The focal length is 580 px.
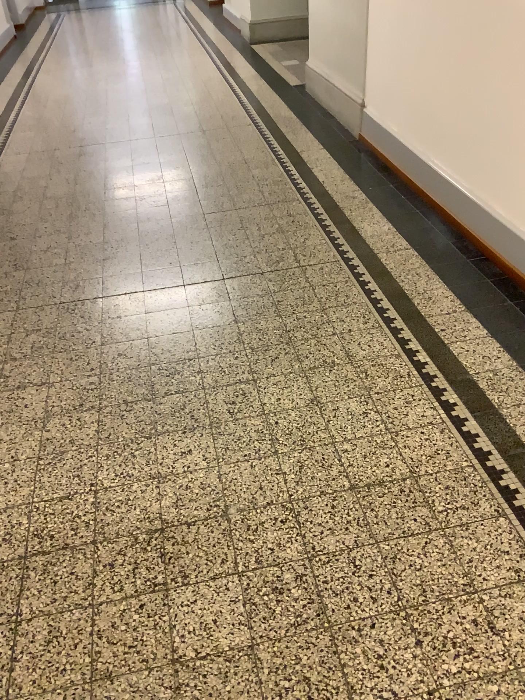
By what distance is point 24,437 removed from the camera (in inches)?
83.4

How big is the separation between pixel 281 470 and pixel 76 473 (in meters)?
0.69

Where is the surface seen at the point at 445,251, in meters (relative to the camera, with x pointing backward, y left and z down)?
(-3.01, -0.95, -0.47)

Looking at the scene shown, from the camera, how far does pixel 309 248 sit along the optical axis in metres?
3.15

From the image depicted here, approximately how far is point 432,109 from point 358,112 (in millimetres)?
1324

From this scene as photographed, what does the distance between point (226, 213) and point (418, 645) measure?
2.68 m

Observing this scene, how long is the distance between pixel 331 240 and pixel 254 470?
65.3 inches

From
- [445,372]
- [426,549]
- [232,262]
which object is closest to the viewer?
[426,549]

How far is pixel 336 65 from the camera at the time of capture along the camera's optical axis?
15.9 ft

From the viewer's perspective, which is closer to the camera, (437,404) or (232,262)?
(437,404)

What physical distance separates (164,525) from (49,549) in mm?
342

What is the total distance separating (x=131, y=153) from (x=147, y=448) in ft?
10.4

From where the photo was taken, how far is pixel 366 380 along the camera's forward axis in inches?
89.0

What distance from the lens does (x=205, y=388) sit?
7.49ft

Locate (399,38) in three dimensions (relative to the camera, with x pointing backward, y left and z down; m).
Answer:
(-3.54, -0.84, -1.85)

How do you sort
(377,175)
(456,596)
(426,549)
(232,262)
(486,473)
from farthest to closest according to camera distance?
(377,175) → (232,262) → (486,473) → (426,549) → (456,596)

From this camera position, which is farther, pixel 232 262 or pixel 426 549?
pixel 232 262

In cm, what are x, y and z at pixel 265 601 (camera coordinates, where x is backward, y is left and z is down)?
(-156, -1, 69)

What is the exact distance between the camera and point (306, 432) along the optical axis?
6.76 feet

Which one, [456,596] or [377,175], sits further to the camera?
[377,175]

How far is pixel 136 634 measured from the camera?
1511 mm

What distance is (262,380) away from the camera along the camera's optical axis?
230 centimetres

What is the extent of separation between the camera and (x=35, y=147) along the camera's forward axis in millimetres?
4797
